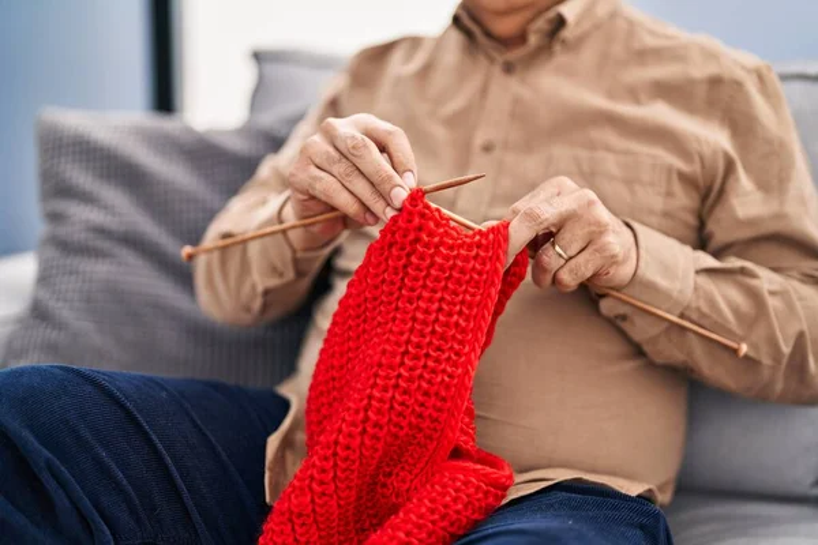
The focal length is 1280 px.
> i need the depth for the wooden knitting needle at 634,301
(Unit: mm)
~991 millimetres
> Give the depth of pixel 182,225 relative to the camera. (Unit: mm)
~1302 millimetres
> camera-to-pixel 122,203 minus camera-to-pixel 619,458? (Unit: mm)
~274 millimetres
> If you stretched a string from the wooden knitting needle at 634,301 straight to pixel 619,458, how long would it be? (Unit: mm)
~130 millimetres
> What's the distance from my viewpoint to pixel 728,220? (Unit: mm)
~1051 millimetres
